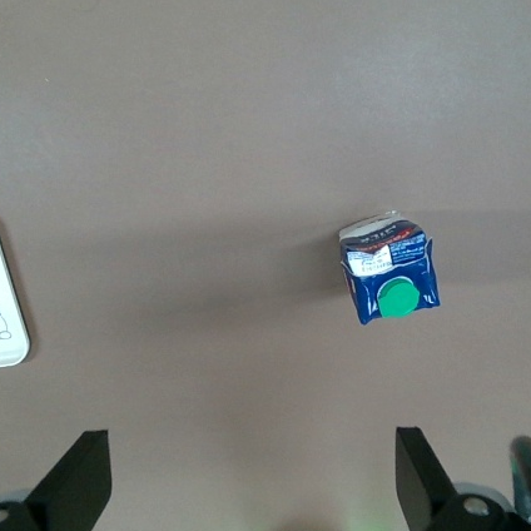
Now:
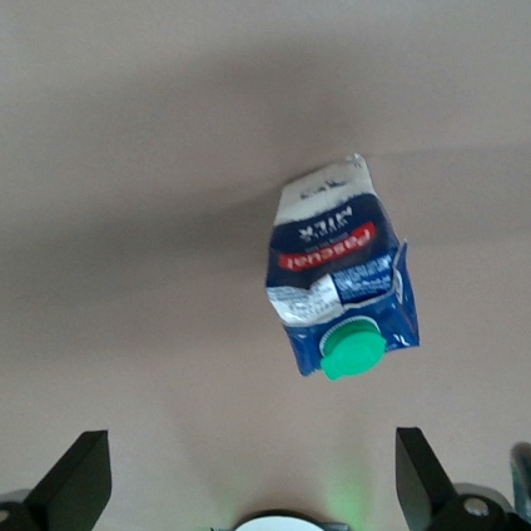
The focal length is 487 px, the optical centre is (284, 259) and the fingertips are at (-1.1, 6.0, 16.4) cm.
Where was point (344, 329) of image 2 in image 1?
[393, 282]
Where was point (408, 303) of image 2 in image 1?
[433, 279]
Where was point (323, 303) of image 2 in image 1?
[382, 262]
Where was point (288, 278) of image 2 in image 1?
[359, 250]
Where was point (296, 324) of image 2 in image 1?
[364, 275]
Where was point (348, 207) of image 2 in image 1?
[393, 225]
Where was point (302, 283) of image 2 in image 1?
[369, 251]
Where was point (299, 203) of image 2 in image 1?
[356, 229]
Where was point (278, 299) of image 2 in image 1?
[354, 259]
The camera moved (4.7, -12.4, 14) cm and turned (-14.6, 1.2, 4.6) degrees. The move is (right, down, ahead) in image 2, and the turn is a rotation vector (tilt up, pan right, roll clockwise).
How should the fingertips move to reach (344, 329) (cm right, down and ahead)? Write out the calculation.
In image 1: (393, 282)
Lens distortion: small
Corrected for the turn = (393, 282) rotated by (14.6, -1.2, -4.6) degrees = (381, 148)
Disparity in y = 148 - 329 = -181 px
Pixels from centre = 148 - 259 = -111 px
Depth = (focal length * move down - pixels from centre * move ahead) / disparity = (487 * (-12.4) - (-111) * 14) / (-181) = (-6038.8 - (-1554)) / (-181) = -4484.8 / (-181) = 24.8 cm
Right of the camera = (x - centre x) * depth / focal length = (344 - 284) * 24.8 / 487 = 3.1 cm
Down from the camera = (y - centre y) * depth / focal length = (329 - 259) * 24.8 / 487 = 3.6 cm
From the fingertips = (right, down, depth) - fingertips = (3.1, 3.6, 24.8) - (-1.1, 6.0, 16.4) = (4.2, -2.4, 8.4) cm
If I closed now, would that point be between the fingertips? no
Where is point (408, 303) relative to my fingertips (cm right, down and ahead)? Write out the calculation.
In image 1: (433, 279)
Lens distortion: small
Corrected for the turn = (433, 279) rotated by (14.6, -1.2, -4.6) degrees = (422, 142)
Disparity in y = 142 - 303 = -161 px
Pixels from centre = 142 - 259 = -117 px
Depth = (focal length * move down - pixels from centre * move ahead) / disparity = (487 * (-12.4) - (-117) * 14) / (-161) = (-6038.8 - (-1638)) / (-161) = -4400.8 / (-161) = 27.3 cm
Right of the camera = (x - centre x) * depth / focal length = (408 - 284) * 27.3 / 487 = 7.0 cm
Down from the camera = (y - centre y) * depth / focal length = (303 - 259) * 27.3 / 487 = 2.5 cm
From the fingertips = (right, down, depth) - fingertips = (7.0, 2.5, 27.3) - (-1.1, 6.0, 16.4) = (8.1, -3.5, 10.9) cm
If I closed now, would that point be between the fingertips? no
